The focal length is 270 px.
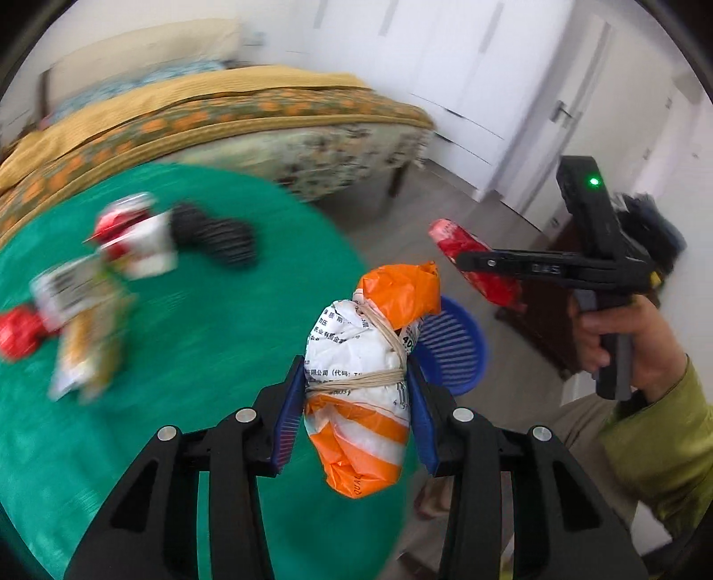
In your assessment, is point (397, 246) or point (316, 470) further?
point (397, 246)

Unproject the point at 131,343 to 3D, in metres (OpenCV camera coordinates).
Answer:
(-0.193, 0.039, 0.172)

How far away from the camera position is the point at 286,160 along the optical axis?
0.643m

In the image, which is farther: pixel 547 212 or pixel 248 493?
pixel 547 212

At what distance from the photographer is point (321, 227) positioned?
13.05 inches

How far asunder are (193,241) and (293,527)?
0.274 meters

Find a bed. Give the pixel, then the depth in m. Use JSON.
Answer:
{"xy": [250, 112], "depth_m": 0.508}

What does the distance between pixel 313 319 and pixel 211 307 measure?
0.309 feet

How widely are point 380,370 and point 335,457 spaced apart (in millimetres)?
42

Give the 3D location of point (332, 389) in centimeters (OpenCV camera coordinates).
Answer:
(-0.9, 3.6, 10.3)

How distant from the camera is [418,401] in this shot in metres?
0.088

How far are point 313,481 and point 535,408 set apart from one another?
38.27 inches

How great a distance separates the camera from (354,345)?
109 mm

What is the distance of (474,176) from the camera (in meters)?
1.661

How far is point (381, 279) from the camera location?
129 mm

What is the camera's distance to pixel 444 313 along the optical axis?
650 mm

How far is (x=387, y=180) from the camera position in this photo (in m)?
1.515

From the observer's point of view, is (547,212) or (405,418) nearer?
(405,418)
